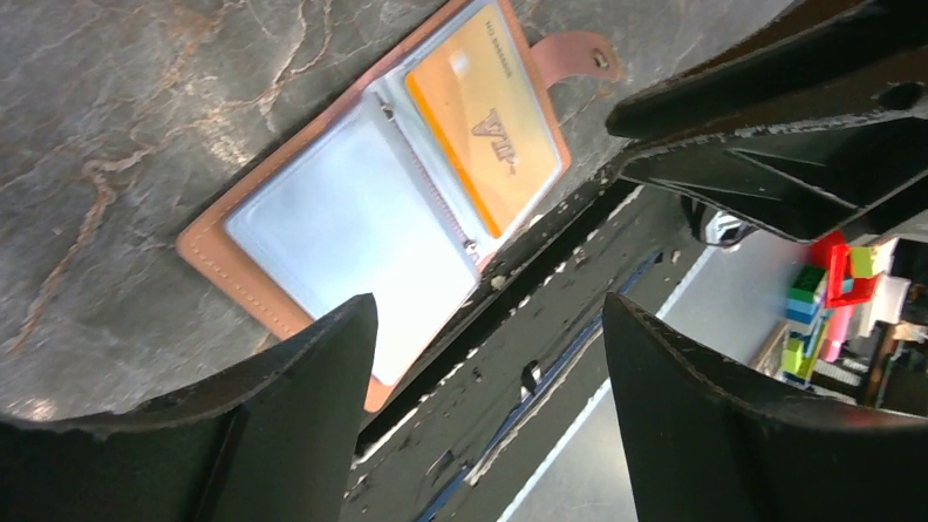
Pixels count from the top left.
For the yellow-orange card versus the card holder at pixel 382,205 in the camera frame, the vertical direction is up.
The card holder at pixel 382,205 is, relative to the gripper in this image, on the left.
